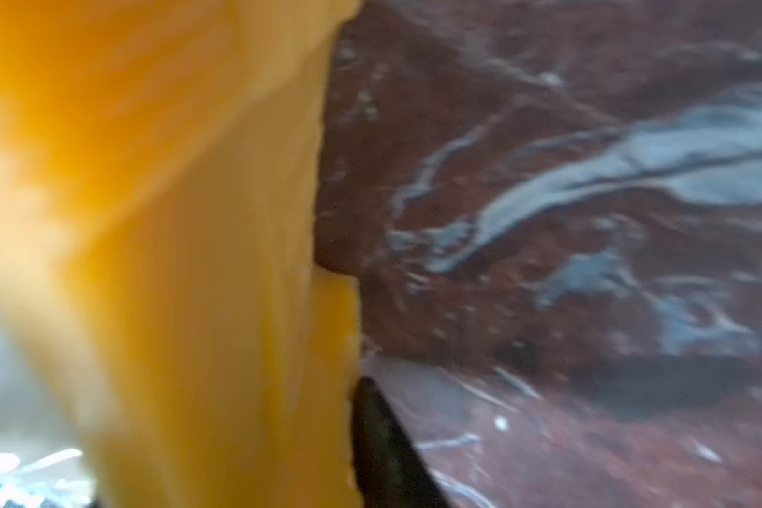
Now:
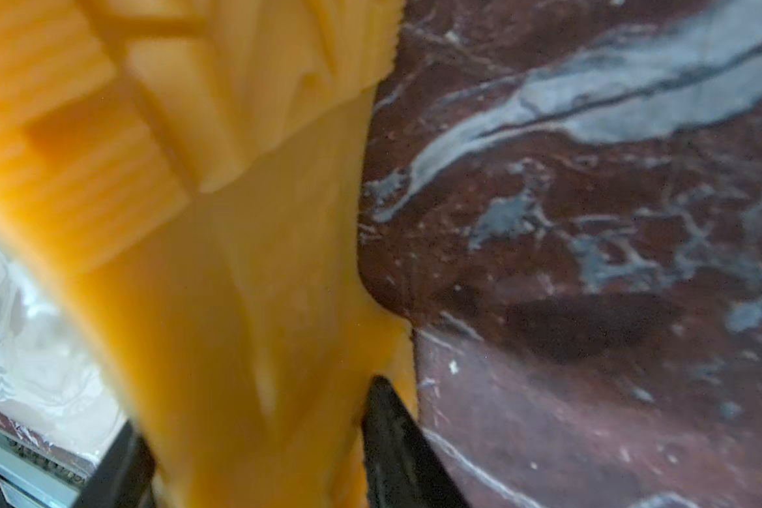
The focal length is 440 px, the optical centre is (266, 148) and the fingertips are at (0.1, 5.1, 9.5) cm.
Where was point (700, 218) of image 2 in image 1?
out of view
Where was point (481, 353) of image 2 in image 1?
[535, 410]
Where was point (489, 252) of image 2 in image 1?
[559, 309]
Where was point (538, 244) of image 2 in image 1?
[617, 303]
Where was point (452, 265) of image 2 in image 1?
[515, 321]
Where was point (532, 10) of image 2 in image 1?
[651, 57]
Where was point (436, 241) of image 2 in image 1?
[500, 295]
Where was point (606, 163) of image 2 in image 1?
[708, 225]
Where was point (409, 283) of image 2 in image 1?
[461, 337]
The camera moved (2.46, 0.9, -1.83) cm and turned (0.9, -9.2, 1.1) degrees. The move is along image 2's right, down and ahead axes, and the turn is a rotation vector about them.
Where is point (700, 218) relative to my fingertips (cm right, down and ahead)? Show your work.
In image 1: out of view, so can't triangulate
Estimated depth: about 7.5 cm
Right of the camera = (x - centre x) * depth / focal length = (700 - 266) * 7.5 / 440 = 7.4 cm
Down from the camera = (y - centre y) * depth / focal length = (218 - 148) * 7.5 / 440 = 1.2 cm
From the fingertips = (right, down, depth) - fingertips = (7.4, 1.2, 7.5) - (0.1, 5.1, 9.5) = (7.3, -3.9, -2.0) cm
Would closing now pinch that exact spot? no
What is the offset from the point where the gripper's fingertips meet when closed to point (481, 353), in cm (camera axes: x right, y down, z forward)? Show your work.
In image 1: (535, 410)
Lens distortion: small
Without the rotation = (535, 410) rotated by (-0.9, 9.2, -1.1) degrees = (653, 447)
Disparity in x = 653 - 481 = 172 px
Pixels from centre = 653 - 266 = 387 px
Depth = (focal length * move right - pixels from centre * move ahead) / disparity = (440 * 2.46 - 387 * (-1.83)) / 172 = (1082.4 - (-708.21)) / 172 = 1790.61 / 172 = 10.4 cm
Right of the camera: about 5.1 cm
Down from the camera: about 4.5 cm
From the fingertips = (right, down, depth) - fingertips = (5.1, 4.5, 10.4) - (0.1, 5.1, 9.5) = (5.0, -0.6, 0.9) cm
Would closing now pinch that exact spot? no
